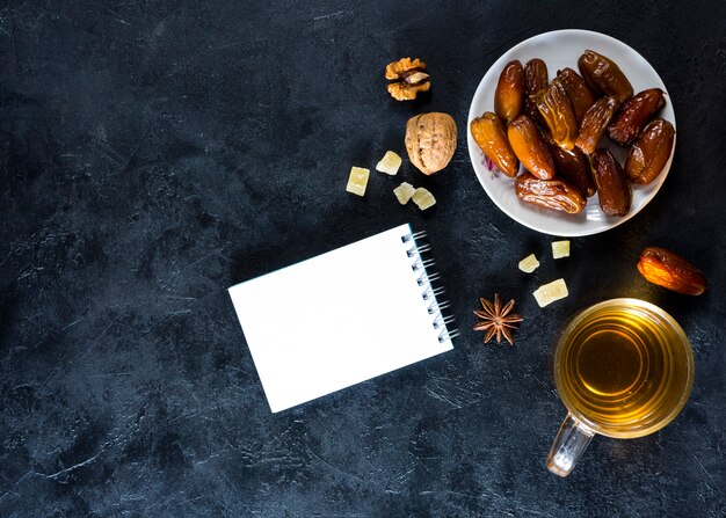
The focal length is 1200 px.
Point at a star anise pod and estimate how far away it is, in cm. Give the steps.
Location: (496, 320)
Edge pixels: (480, 298), (513, 344)
Span in pixels = √((513 - 480)² + (344 - 298)²) = 57 px
Physical span ≈ 3.8 cm
Distance from the camera = focal length × physical span / span in pixels = 1200 × 3.8 / 57 = 80.0 cm
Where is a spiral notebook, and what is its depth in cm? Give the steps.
Location: (343, 318)
Edge pixels: (251, 352), (436, 281)
Span in pixels = √((436 - 251)² + (352 - 281)²) = 198 px
Physical span ≈ 13.1 cm
Distance from the camera = focal length × physical span / span in pixels = 1200 × 13.1 / 198 = 79.4 cm
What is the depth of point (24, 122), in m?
0.84
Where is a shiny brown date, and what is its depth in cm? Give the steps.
Location: (550, 194)
Edge pixels: (514, 183), (585, 204)
Span in pixels = √((585 - 514)² + (204 - 183)²) = 74 px
Physical span ≈ 4.7 cm
Distance from the camera = focal length × physical span / span in pixels = 1200 × 4.7 / 74 = 76.2 cm
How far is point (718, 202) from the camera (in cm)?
80.6
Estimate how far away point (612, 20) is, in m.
0.81
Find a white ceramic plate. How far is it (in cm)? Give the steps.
Location: (559, 59)
Edge pixels: (547, 233), (582, 31)
Span in pixels = √((582 - 547)² + (233 - 31)²) = 205 px
Physical span ≈ 13.3 cm
Distance from the camera = focal length × physical span / span in pixels = 1200 × 13.3 / 205 = 77.9 cm
